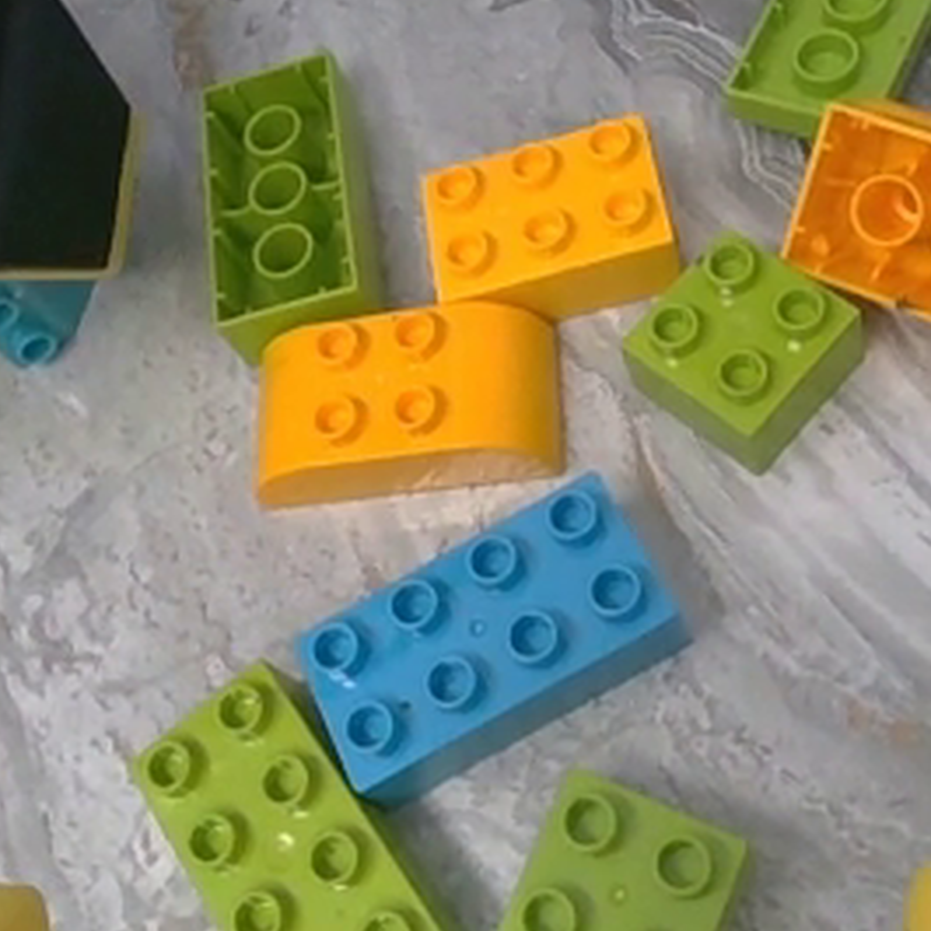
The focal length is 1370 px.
If the long green brick seen at column 855, row 1 slides left in the image, does the sideways gap between it and the blue brick seen at column 442, row 666 get smaller?
A: yes B: no
A

Someone behind the camera has a finger on the blue brick seen at column 442, row 666. Should I tell them to slide it left or right to reach the long green brick seen at column 855, row 1?
A: left B: right
B

